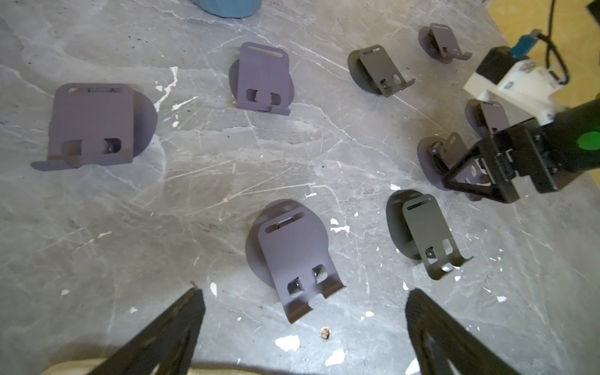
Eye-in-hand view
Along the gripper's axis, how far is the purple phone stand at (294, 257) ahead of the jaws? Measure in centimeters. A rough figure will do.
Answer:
8 cm.
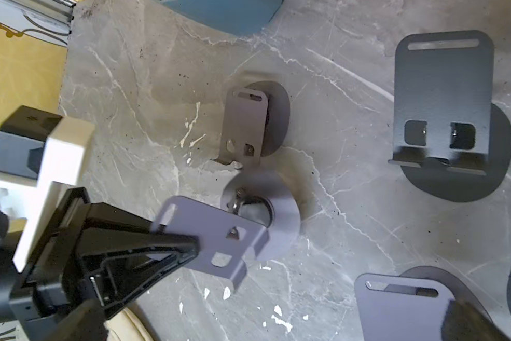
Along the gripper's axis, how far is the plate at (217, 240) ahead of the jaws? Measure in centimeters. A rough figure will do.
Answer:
13 cm.
